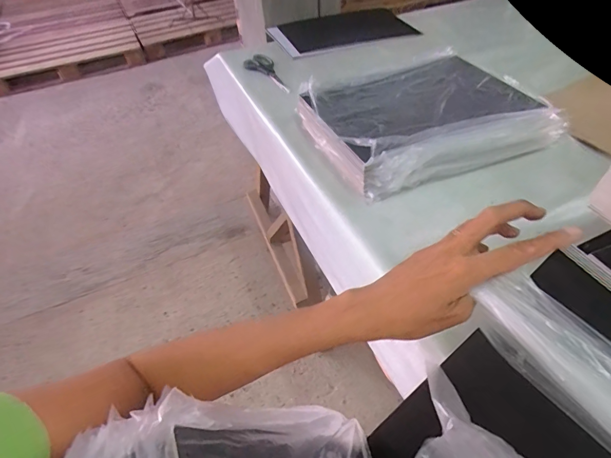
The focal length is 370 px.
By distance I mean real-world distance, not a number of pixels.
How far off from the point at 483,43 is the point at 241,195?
109.1 centimetres

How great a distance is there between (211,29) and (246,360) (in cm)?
229.4

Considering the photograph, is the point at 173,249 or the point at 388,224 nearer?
the point at 388,224

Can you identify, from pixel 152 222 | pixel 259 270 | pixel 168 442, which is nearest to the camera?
pixel 168 442

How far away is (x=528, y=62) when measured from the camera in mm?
861

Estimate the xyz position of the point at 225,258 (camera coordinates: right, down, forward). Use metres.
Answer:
(-0.321, 0.116, 1.477)

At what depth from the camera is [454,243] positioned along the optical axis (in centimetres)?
29.9

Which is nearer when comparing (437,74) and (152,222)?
(437,74)

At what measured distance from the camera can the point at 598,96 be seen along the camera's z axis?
0.71m

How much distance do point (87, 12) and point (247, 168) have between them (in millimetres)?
891

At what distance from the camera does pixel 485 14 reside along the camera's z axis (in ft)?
3.41

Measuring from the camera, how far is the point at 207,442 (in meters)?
0.24

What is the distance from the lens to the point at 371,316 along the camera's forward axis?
0.30m

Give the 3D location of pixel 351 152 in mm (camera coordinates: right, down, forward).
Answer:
(72, -119, 579)

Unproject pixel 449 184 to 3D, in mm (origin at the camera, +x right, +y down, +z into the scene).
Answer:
(236, -73, 606)

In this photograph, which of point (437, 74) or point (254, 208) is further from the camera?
point (254, 208)

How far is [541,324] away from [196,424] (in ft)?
0.79

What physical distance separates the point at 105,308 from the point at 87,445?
4.116ft

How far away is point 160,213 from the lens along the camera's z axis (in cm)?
160.9

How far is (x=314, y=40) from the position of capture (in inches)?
40.29

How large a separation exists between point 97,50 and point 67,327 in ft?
4.42

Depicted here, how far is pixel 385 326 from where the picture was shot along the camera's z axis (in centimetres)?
29.7

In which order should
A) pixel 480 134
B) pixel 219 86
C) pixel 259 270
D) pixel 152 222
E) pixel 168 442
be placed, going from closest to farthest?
pixel 168 442, pixel 480 134, pixel 219 86, pixel 259 270, pixel 152 222
